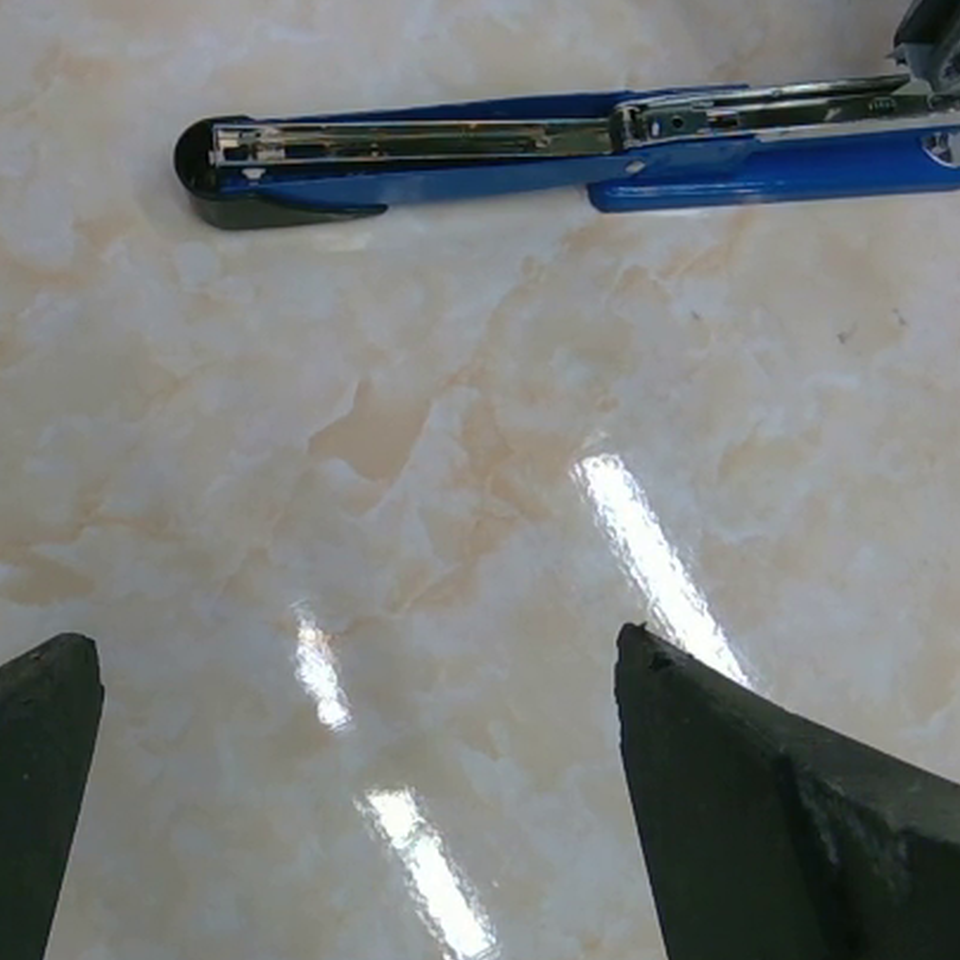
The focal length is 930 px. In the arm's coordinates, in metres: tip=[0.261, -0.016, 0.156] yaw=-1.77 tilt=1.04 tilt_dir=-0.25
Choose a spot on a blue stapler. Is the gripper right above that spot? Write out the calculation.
Blue stapler: pixel (920, 126)
Going straight down, the gripper lands at: (322, 673)
Error right in the image ≈ 0.199 m
Error up in the image ≈ 0.180 m
Image right, in the arm's axes = (cos(yaw), sin(yaw)) = (cos(-1.77), sin(-1.77)) = (-0.198, -0.980)
Image up, in the arm's axes = (-sin(yaw), cos(yaw)) = (0.980, -0.198)
Move = error right × image right + error up × image up = 0.199 × (-0.198, -0.980) + 0.180 × (0.980, -0.198) = (0.137, -0.231) m
New position = tip + move = (0.261, -0.016) + (0.137, -0.231) = (0.398, -0.247) m
Length of the move = √(0.137² + (-0.231)²) = 0.269 m
Lined up (within 0.02 m)? 0.269 ≥ 0.02, so no
